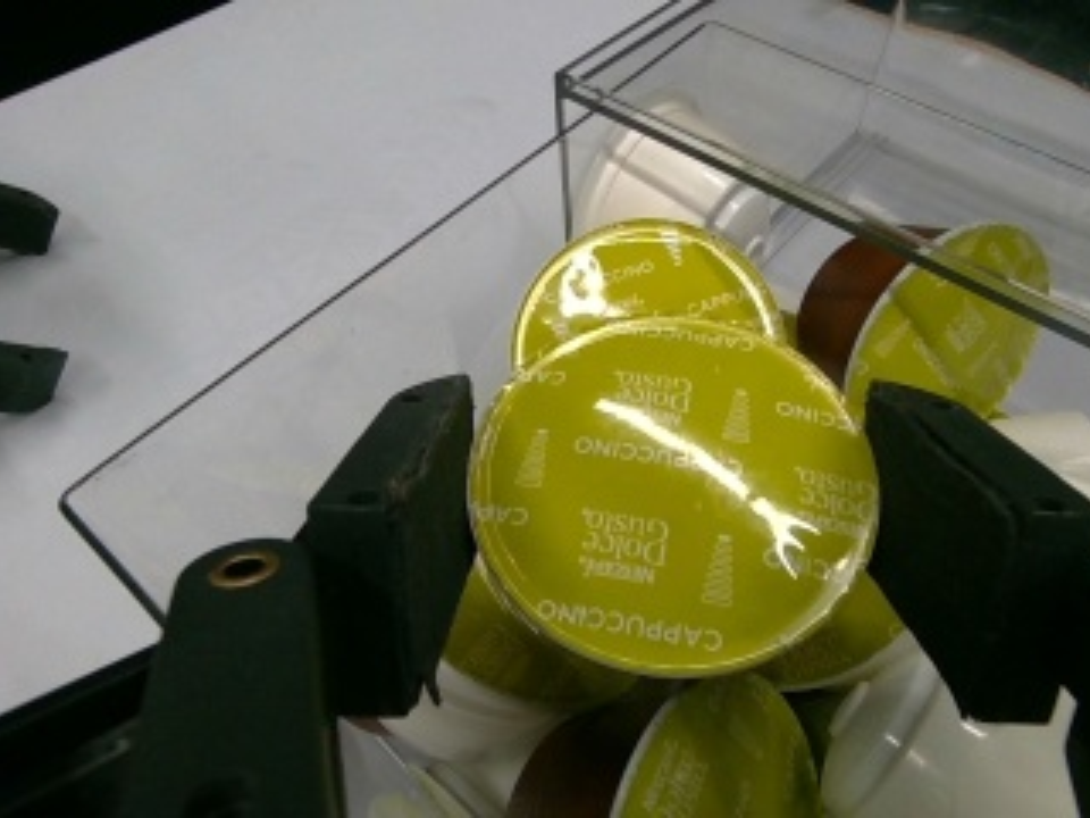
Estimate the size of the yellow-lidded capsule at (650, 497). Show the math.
True size ≈ 4.8 cm
Opposite edges: (471, 497), (873, 497)
Size in pixels = 873 − 471 = 402 px
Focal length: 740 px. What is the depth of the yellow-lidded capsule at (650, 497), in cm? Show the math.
Depth = focal length × true size / size in pixels = 740 × 4.8 / 402 = 8.8 cm
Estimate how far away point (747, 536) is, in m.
0.086
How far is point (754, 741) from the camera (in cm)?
10.6
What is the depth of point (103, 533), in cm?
11.0
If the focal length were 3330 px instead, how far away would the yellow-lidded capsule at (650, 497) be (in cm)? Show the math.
Depth = focal length × true size / size in pixels = 3330 × 4.8 / 402 = 39.8 cm
